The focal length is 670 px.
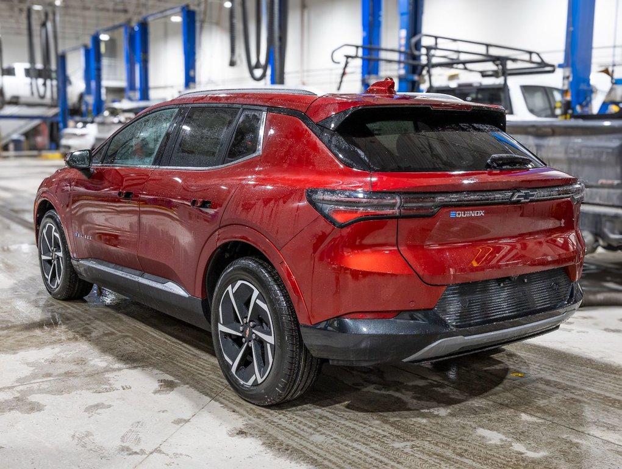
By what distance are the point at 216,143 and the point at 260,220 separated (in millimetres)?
765

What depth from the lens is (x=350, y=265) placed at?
282 centimetres

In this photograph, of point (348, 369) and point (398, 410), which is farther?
point (348, 369)

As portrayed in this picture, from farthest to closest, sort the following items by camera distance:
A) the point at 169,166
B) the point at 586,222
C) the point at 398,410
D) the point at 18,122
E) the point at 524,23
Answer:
the point at 18,122
the point at 524,23
the point at 586,222
the point at 169,166
the point at 398,410

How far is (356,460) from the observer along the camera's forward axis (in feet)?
9.34

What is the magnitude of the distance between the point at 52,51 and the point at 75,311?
1629 inches

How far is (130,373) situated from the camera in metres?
3.85

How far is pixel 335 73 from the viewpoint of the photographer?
23594 mm

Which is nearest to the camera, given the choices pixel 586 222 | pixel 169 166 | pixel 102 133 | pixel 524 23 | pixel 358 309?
pixel 358 309

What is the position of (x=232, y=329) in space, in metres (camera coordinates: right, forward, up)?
(-0.41, 3.47, -0.49)

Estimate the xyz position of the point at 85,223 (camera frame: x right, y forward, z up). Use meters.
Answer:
(-1.60, 4.75, 0.08)

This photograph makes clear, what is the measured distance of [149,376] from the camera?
12.5ft

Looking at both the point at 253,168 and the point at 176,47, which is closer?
the point at 253,168

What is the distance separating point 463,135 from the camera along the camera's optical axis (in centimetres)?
338

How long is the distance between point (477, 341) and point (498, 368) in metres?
1.13

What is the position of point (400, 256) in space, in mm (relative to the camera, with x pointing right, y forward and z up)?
(380, 2828, -91)

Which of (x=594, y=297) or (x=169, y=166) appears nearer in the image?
(x=169, y=166)

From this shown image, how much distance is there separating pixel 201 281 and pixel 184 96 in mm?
1310

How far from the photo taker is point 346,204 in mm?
2809

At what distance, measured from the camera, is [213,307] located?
140 inches

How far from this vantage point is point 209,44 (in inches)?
1286

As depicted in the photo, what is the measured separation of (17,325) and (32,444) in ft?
6.63

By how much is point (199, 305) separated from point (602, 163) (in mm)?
3687
